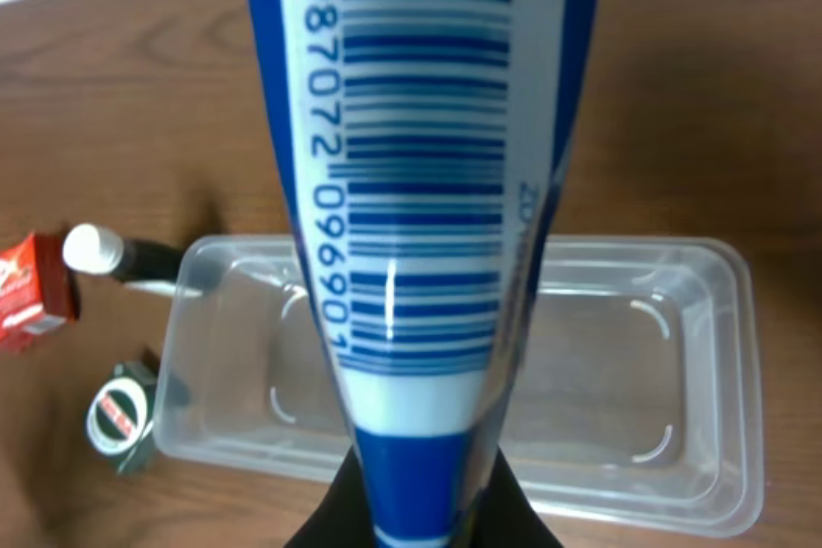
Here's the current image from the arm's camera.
To fit around the white cap located at (94, 245), the fingers should spread 4 cm.
The estimated depth of the white cap located at (94, 245) from the camera is 33 cm.
